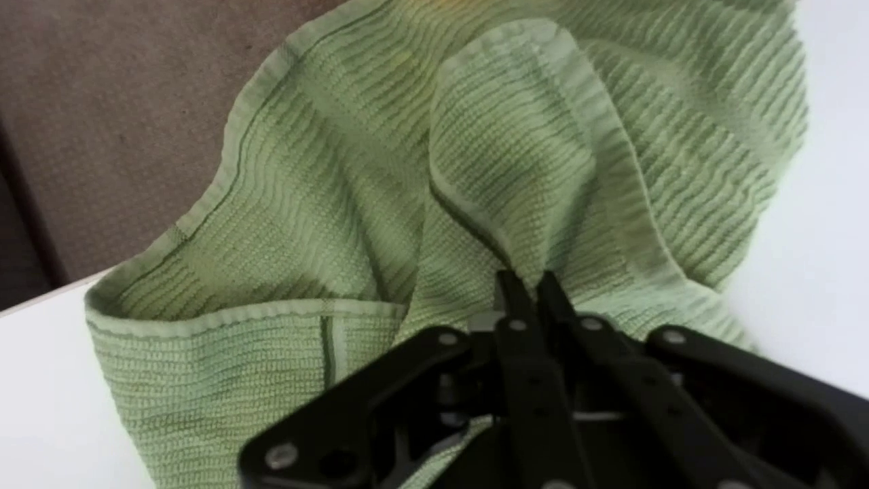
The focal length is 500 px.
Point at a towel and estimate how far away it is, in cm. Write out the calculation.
Pixel: (325, 203)
Endpoints: (85, 297), (808, 112)
Apparent size = sqrt((808 - 85)**2 + (297 - 112)**2) = 746 px
True size ~ 25.4 cm
Depth = focal length * true size / apparent size = 500 * 25.4 / 746 = 17.0 cm
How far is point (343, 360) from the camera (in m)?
0.181
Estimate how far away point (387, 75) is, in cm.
18.7
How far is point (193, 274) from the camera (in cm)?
18.4
